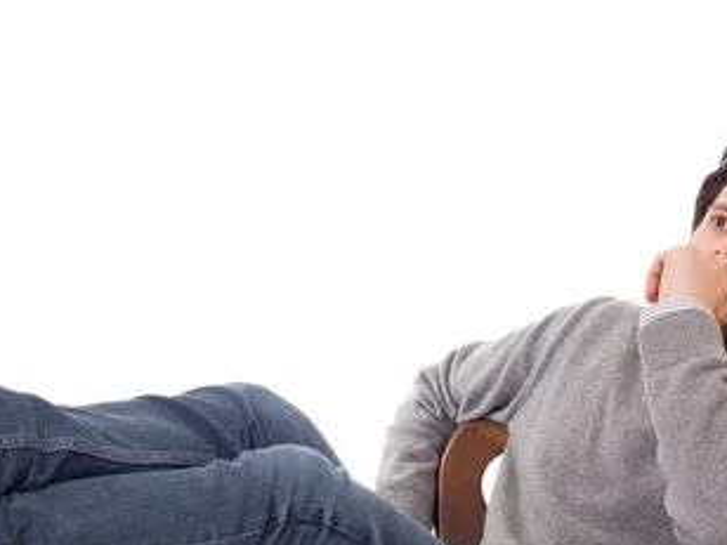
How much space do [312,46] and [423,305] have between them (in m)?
0.66

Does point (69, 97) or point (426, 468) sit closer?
point (426, 468)

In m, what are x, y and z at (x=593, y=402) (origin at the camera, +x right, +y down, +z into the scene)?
(0.33, 0.19, 2.11)

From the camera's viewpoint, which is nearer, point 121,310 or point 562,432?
point 562,432

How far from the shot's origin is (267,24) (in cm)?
343

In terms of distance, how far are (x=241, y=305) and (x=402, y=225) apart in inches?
16.3

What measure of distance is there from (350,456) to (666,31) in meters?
1.23

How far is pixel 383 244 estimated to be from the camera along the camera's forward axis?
3393mm

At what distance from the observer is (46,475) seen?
5.39 feet

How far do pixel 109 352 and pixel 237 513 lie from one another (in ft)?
5.68

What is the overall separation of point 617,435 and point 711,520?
28 centimetres

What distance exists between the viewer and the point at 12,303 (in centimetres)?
332

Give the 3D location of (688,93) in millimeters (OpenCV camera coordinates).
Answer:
(746, -413, 3387)

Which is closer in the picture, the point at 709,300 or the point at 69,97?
the point at 709,300

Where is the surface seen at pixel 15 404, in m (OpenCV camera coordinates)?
(-0.39, 0.15, 1.62)

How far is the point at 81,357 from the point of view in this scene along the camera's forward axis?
3.33 m

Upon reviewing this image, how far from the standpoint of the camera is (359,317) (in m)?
3.37

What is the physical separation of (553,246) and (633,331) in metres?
1.21

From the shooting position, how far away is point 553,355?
2.22 m

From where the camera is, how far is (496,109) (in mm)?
3418

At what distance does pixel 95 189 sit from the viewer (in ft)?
11.0
